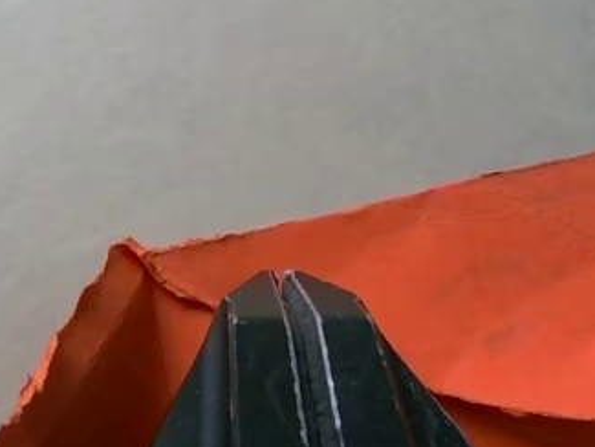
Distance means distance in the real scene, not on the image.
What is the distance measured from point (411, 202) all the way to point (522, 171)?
2.1 centimetres

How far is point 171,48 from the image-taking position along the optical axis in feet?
0.428

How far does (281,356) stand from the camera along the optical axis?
0.223ft

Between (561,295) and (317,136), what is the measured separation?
46 mm

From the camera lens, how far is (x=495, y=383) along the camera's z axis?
0.097 metres

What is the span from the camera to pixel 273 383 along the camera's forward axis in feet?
0.212

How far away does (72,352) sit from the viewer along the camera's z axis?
92mm

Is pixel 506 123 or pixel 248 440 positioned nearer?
pixel 248 440

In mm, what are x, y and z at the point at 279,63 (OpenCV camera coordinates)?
(-4, -29, 132)

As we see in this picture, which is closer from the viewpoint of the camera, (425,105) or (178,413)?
(178,413)

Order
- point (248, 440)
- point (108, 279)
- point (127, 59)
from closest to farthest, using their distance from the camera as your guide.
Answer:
1. point (248, 440)
2. point (108, 279)
3. point (127, 59)

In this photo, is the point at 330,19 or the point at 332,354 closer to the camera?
the point at 332,354

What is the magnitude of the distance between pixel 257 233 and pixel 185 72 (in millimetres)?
35

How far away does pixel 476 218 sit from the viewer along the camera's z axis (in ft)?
0.371

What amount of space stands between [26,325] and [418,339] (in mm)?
55

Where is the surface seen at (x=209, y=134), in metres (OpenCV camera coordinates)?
(-0.015, -0.015, 0.121)

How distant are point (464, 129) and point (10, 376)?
8.4 cm

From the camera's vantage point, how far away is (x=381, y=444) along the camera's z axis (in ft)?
0.199

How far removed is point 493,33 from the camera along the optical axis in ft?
0.466

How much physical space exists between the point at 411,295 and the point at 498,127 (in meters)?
0.041

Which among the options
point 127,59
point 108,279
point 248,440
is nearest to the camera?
point 248,440

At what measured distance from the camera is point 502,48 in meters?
0.140

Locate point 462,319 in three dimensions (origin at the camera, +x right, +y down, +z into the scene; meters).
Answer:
(0.023, 0.013, 0.103)
